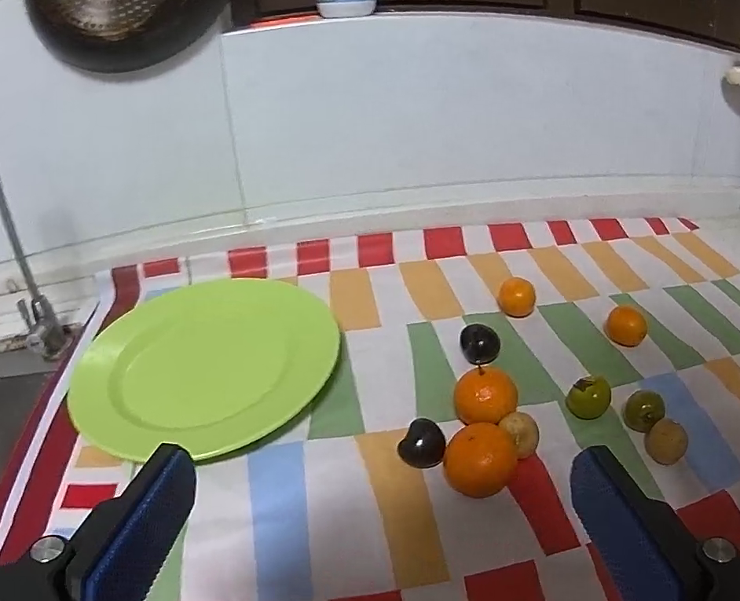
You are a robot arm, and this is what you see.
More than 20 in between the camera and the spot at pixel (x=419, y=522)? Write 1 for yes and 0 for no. 0
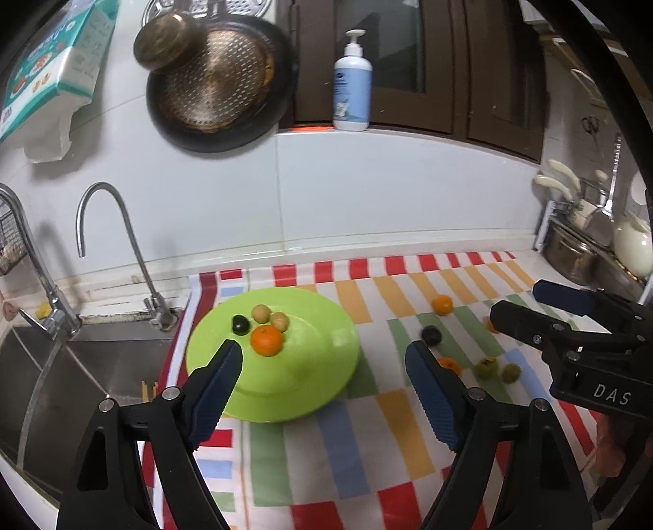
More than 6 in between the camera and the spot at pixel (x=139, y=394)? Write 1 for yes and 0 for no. 1
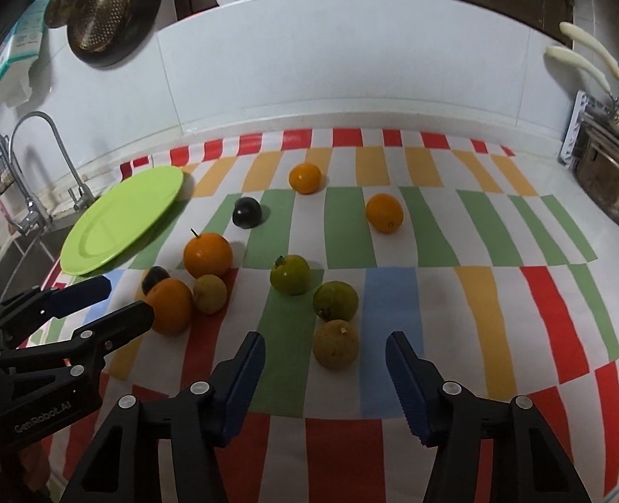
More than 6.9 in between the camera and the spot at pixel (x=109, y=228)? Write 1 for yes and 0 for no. 1
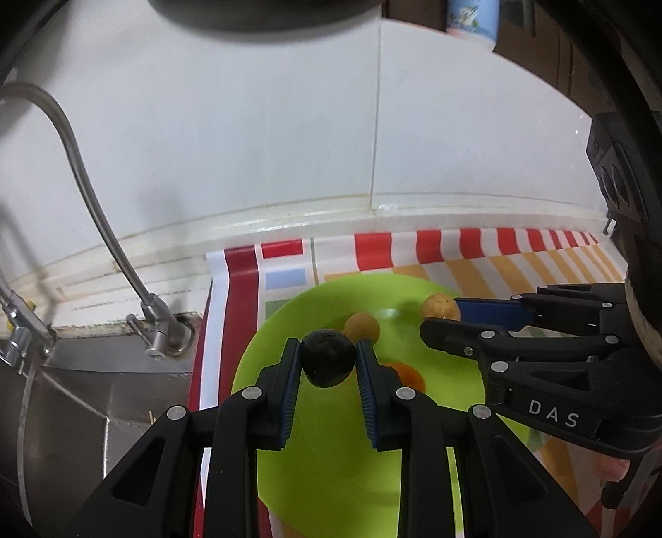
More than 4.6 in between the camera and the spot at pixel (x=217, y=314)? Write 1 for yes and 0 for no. 1
